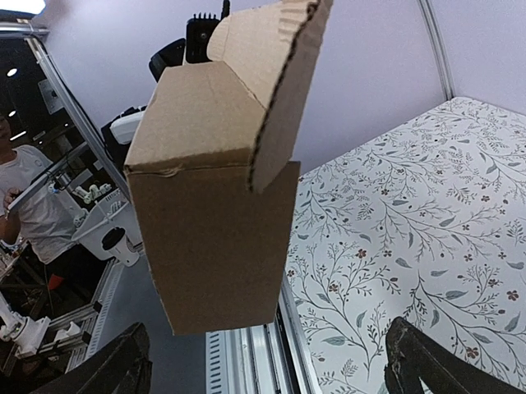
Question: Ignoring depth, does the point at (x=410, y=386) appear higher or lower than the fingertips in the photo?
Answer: lower

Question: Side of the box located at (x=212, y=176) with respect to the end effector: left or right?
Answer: left

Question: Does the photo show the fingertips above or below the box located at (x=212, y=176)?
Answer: below

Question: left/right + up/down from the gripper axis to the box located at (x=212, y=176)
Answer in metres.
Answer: left 0.015 metres, up 0.059 metres

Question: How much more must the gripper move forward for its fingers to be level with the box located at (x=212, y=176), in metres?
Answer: 0.009 metres

